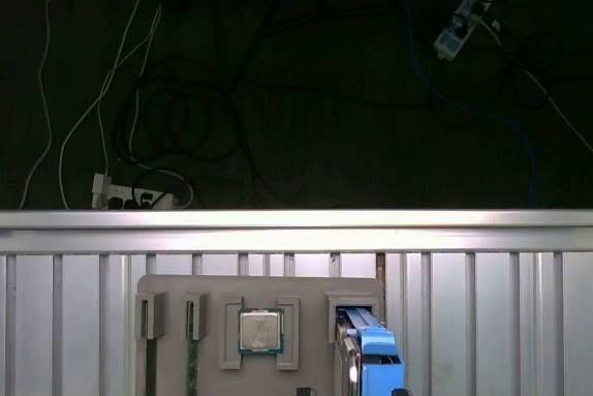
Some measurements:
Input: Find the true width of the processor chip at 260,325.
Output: 0.033 m
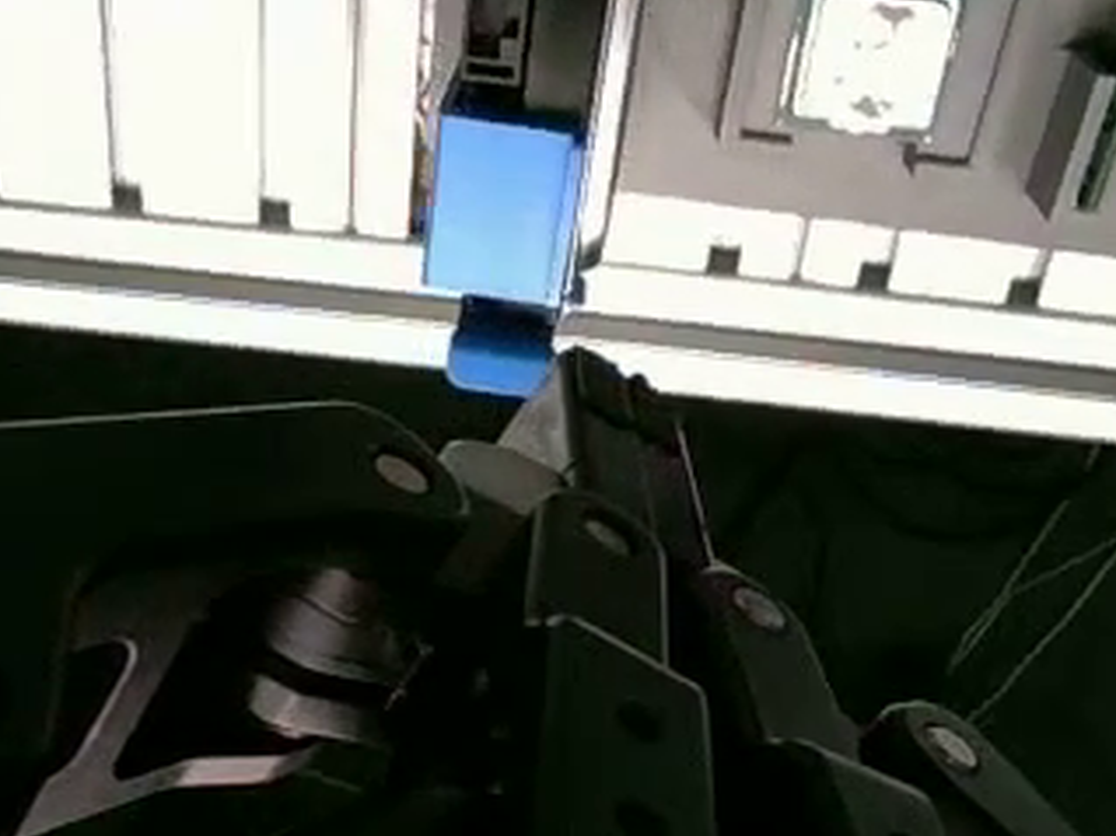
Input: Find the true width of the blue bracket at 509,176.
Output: 0.021 m
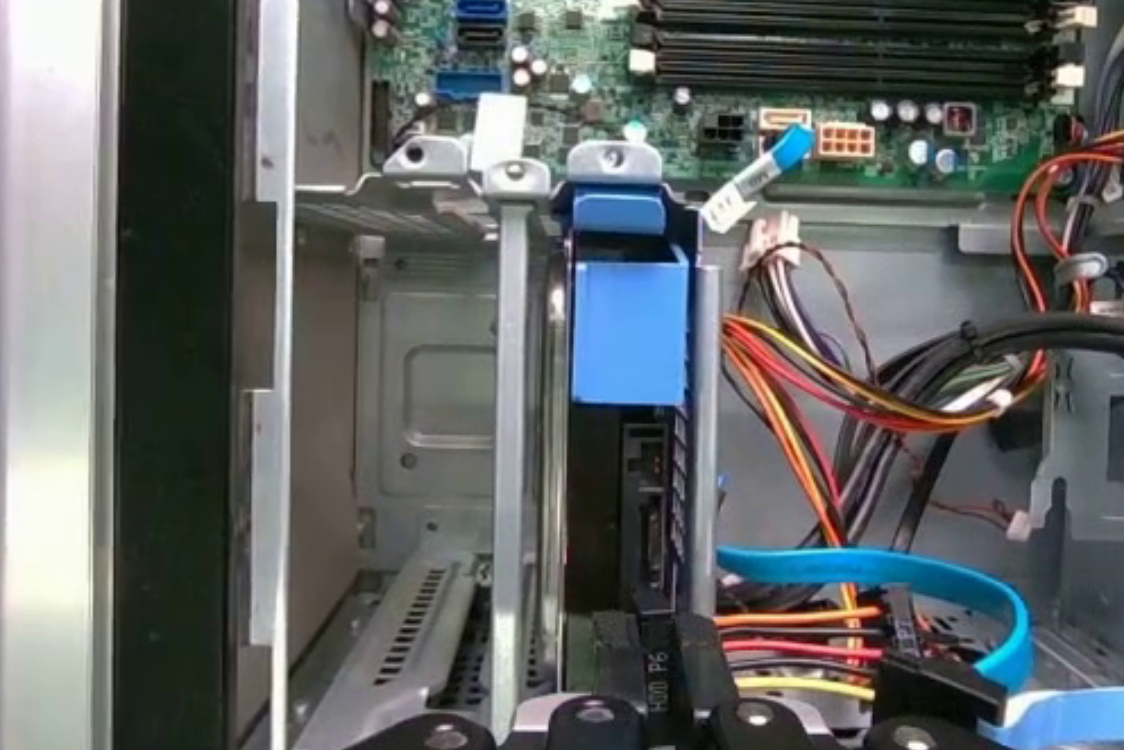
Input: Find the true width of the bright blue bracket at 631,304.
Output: 0.021 m
